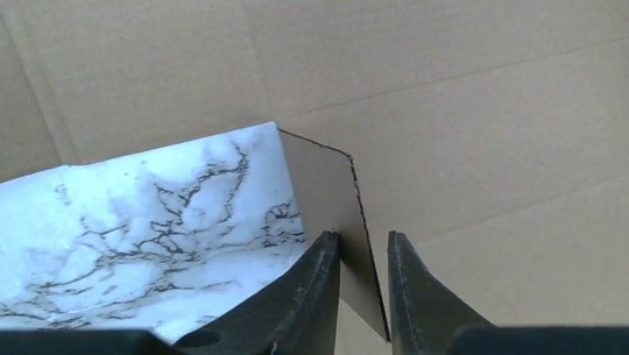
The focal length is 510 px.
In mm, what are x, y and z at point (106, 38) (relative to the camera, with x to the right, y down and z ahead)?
(-60, -41, 158)

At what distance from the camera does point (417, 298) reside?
9.1 cm

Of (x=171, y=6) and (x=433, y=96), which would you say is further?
(x=433, y=96)

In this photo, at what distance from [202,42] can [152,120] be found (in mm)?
29

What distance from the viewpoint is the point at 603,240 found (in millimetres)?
214

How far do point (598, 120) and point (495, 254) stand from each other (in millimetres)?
71

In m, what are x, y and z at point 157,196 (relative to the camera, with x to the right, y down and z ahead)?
(-0.050, 0.006, 0.173)

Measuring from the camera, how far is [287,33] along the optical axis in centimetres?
16.6

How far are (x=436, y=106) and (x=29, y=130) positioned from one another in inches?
5.12

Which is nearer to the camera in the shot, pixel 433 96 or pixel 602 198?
pixel 433 96

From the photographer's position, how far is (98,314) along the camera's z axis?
180 mm

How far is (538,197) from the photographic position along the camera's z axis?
0.201 metres

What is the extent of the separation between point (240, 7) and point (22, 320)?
0.122 m

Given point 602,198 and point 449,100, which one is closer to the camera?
point 449,100

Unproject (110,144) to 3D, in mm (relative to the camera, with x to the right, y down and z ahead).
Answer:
(-62, -10, 166)

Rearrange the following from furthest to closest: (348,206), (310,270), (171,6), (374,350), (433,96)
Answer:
(374,350) > (433,96) > (171,6) > (348,206) > (310,270)

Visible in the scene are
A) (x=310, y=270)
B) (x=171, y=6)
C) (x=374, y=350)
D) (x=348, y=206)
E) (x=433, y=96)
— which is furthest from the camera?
(x=374, y=350)

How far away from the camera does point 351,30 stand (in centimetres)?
16.9

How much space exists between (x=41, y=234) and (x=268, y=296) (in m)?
0.105

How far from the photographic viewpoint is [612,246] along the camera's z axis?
0.706 ft

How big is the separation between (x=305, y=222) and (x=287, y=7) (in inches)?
2.84

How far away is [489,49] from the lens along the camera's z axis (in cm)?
18.0

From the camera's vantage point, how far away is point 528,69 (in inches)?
7.28
